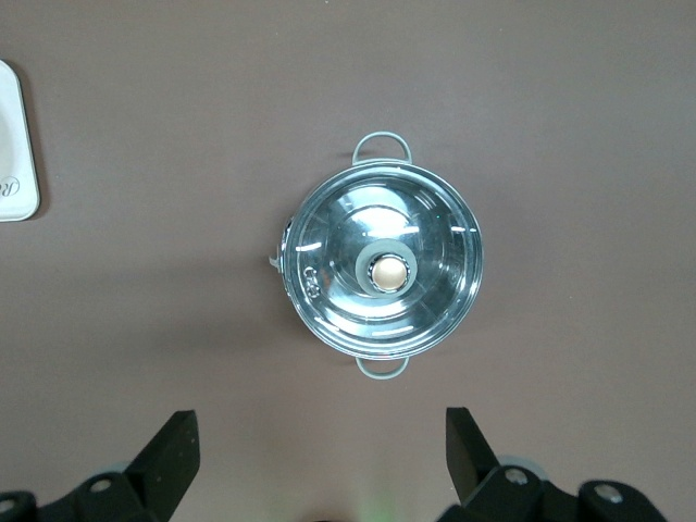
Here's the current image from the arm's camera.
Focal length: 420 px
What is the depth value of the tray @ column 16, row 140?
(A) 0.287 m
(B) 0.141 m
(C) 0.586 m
(C)

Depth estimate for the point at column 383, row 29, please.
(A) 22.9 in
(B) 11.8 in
(A)

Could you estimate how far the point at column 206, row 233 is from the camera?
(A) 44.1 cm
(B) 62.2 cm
(B)

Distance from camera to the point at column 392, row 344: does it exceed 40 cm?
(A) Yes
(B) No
(A)

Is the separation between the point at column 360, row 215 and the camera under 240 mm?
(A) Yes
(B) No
(B)

